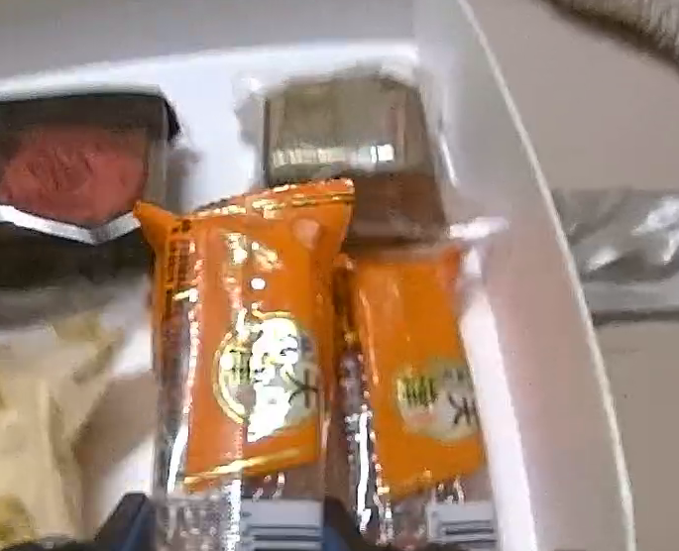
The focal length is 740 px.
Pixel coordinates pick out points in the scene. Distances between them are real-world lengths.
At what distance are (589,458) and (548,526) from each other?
0.098 feet

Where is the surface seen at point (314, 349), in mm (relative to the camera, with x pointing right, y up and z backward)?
(-5, -15, -146)

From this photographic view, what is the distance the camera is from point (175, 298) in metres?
0.150

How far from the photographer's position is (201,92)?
0.969ft

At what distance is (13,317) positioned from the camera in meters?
0.224

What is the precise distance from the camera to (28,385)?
0.577 ft

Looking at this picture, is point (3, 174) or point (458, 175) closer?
point (3, 174)

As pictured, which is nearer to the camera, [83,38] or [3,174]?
[3,174]

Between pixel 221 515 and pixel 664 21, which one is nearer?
pixel 221 515

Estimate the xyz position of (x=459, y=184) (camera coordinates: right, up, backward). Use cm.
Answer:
(4.4, 3.3, -26.7)

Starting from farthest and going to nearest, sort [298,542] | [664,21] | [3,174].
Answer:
[664,21], [3,174], [298,542]

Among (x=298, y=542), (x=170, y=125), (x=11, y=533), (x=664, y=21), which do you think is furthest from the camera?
(x=664, y=21)

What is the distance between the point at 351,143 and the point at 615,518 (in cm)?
13.4

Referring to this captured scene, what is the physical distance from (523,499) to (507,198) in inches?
3.52

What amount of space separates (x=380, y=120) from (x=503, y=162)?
0.134 ft

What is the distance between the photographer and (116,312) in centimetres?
22.0

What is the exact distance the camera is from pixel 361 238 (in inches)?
8.57

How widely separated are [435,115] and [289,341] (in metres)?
0.167

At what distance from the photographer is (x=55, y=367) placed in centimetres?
18.2

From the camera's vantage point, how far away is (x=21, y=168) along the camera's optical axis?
22.5cm

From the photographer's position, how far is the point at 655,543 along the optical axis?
20.5 cm

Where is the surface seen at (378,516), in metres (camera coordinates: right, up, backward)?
(0.010, -0.055, -0.162)

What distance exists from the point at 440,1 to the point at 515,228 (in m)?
0.113
